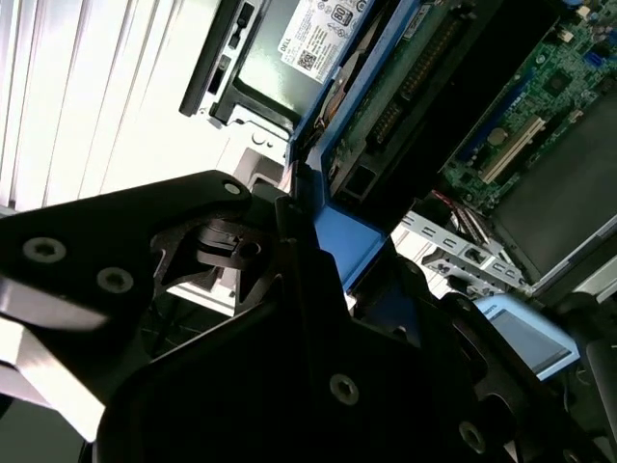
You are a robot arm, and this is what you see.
- So how far away from us is the disk at (353, 242) in this picture?
- 0.129 m
- So how far away from us is the spot at (386, 325) in this picture?
- 0.111 m
- So how far away from us is the spot at (255, 281) in this picture?
- 0.111 m
- So how far away from us is the spot at (563, 256) in this picture?
- 0.345 m
